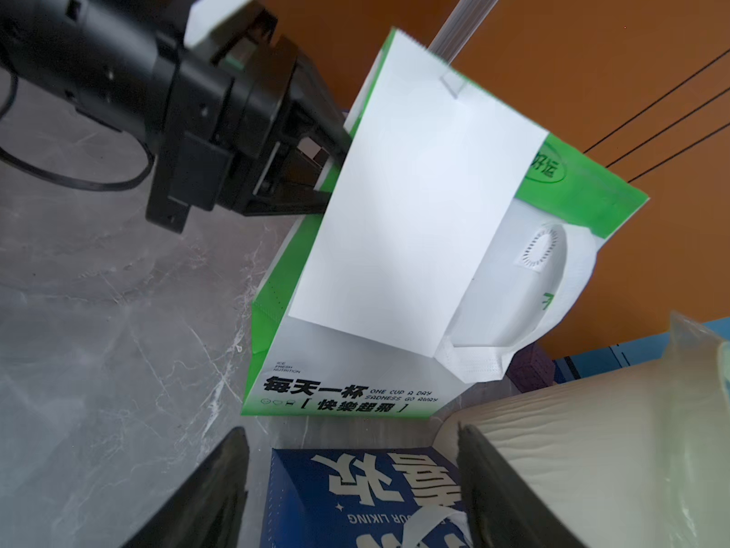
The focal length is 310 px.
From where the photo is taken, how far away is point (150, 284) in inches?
12.74

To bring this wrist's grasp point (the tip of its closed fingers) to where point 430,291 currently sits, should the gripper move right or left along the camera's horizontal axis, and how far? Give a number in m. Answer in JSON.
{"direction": "right", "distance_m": 0.040}

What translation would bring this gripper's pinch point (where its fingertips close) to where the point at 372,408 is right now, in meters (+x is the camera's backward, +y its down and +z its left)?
(-0.218, 0.078, -0.010)

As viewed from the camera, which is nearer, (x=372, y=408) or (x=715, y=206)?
(x=372, y=408)

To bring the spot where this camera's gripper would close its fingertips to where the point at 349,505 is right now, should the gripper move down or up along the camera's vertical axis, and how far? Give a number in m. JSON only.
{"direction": "down", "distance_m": 0.111}

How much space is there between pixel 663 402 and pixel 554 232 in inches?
5.93

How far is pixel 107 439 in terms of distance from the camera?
0.855ft

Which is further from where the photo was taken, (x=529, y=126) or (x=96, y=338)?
(x=96, y=338)

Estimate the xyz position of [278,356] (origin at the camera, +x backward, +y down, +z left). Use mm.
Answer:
(-218, 55, 62)

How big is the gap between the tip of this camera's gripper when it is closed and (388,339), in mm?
93

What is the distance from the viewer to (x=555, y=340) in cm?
57.9

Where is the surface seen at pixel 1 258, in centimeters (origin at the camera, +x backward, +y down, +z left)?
(-26.8, -1.3, 33.3)

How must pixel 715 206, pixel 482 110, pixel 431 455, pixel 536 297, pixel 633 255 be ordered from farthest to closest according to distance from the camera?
pixel 633 255 > pixel 715 206 > pixel 431 455 > pixel 536 297 > pixel 482 110

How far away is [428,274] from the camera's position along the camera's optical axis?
0.171m

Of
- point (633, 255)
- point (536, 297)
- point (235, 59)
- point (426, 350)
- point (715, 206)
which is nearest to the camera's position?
point (235, 59)

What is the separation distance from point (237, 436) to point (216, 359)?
0.275 m

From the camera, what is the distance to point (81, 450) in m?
0.250

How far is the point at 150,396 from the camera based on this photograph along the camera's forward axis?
28.7cm

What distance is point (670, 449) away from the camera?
0.213 m

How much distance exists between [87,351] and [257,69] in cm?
30.9

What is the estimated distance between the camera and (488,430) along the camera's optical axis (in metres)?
0.363

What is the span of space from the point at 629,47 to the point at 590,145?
0.125m

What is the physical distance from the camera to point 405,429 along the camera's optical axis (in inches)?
16.48

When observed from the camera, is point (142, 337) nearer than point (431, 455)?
Yes

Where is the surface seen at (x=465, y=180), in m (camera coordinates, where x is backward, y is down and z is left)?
(-0.151, -0.043, -0.049)

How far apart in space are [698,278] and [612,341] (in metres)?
0.137

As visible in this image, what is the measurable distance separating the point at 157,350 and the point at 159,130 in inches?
10.44
